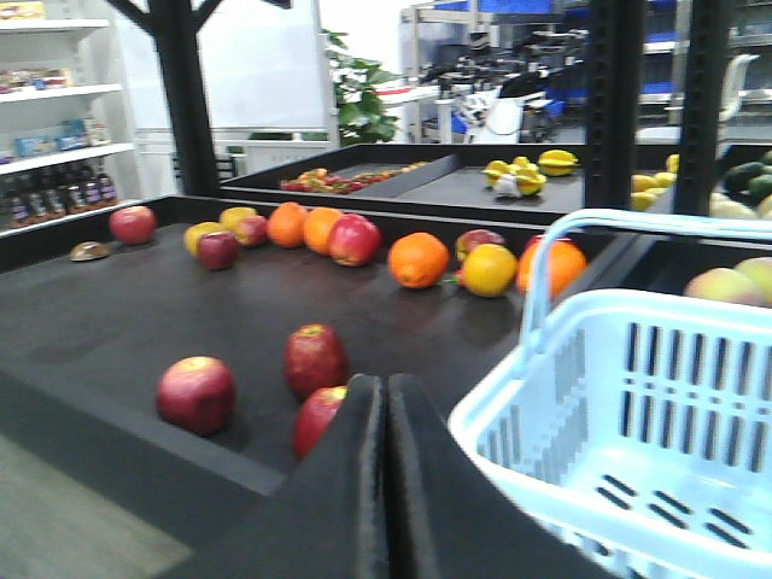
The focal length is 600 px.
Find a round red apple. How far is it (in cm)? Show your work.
Location: (133, 223)
Edge pixels: (132, 206), (132, 244)
Span in the image = 244 − 206 = 38 px
Physical span ≈ 8.4 cm
Depth = focal length × physical span ÷ span in the image = 600 × 8.4 ÷ 38 = 132.6 cm
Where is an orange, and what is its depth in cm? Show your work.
Location: (419, 258)
Edge pixels: (397, 280), (438, 239)
Span in the image = √((438 − 397)² + (280 − 239)²) = 58 px
Physical span ≈ 9.4 cm
Depth = focal length × physical span ÷ span in the image = 600 × 9.4 ÷ 58 = 97.2 cm
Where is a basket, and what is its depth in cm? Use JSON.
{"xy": [623, 425], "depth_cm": 53.3}
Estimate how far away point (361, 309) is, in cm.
91.5
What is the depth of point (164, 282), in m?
1.110
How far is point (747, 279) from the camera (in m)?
0.737
